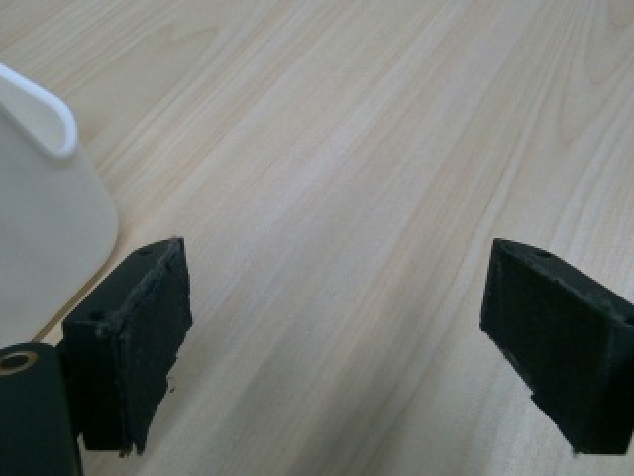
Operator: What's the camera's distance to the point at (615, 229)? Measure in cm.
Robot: 15.8
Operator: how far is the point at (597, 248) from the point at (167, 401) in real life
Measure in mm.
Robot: 154
